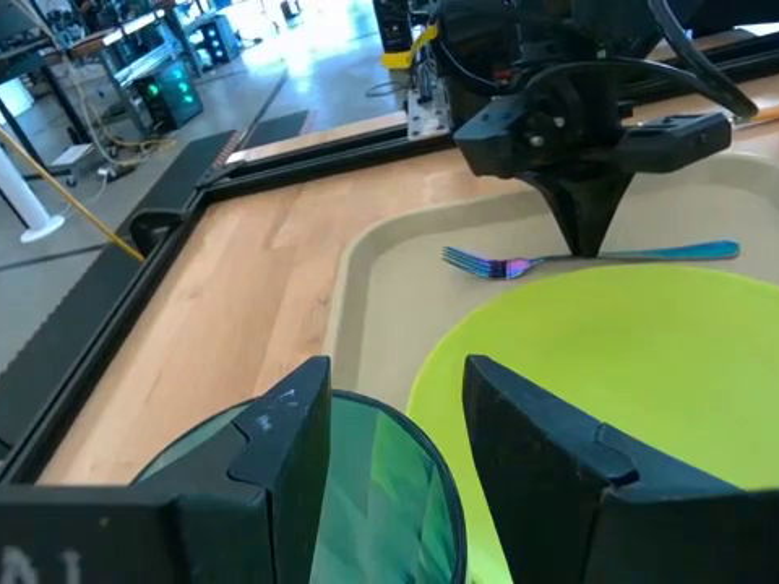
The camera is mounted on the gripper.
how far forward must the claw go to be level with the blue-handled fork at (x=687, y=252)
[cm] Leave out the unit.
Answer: 26.2
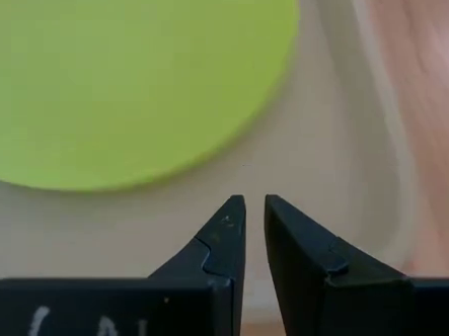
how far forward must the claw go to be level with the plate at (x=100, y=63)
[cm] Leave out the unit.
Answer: 11.8
